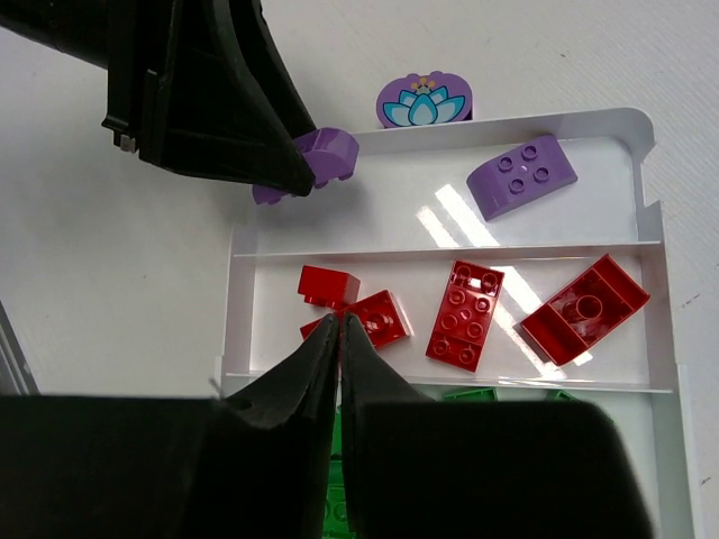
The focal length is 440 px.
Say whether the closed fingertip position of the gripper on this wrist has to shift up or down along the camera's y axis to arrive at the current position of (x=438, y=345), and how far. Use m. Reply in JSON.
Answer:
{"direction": "down", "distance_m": 0.026}

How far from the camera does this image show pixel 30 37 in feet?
0.613

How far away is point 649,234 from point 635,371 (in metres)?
0.081

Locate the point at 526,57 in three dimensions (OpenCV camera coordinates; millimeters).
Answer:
(117, -154, 307)

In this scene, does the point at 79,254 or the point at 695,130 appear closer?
the point at 695,130

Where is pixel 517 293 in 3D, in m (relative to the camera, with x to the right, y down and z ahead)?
(0.101, 0.011, 0.282)

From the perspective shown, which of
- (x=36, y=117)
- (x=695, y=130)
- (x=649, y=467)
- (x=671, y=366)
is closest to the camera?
(x=671, y=366)

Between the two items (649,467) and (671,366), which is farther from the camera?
(649,467)

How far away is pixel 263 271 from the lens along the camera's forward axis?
32.9 cm

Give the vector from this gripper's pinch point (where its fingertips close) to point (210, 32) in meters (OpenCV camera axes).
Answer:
(-0.053, -0.114, 0.024)

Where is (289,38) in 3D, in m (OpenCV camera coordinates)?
(-0.058, -0.195, 0.358)

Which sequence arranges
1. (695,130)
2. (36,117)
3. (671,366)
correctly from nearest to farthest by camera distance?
(671,366)
(695,130)
(36,117)

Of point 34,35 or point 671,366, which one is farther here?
point 671,366

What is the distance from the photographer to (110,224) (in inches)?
14.75

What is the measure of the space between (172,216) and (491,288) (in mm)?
258

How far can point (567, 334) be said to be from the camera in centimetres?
23.5

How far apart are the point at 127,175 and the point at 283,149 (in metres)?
0.228

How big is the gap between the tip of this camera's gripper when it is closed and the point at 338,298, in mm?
129

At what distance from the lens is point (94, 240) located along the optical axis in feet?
1.234

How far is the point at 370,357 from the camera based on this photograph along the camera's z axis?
10.4 cm

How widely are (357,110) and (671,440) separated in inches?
11.38

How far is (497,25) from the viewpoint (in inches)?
12.44

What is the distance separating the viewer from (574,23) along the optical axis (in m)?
0.302

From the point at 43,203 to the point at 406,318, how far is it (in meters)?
0.348

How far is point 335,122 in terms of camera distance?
1.103 ft

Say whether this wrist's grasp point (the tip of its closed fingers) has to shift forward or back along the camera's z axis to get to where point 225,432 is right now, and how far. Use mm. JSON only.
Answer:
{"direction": "back", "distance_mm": 114}

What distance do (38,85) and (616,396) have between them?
0.553 metres
